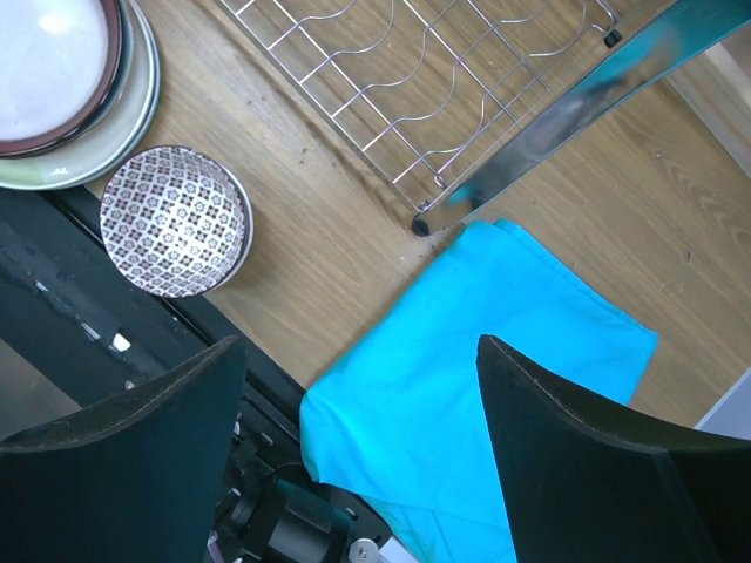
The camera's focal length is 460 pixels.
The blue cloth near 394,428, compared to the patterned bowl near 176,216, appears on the right side in the image.
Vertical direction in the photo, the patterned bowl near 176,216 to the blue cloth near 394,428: down.
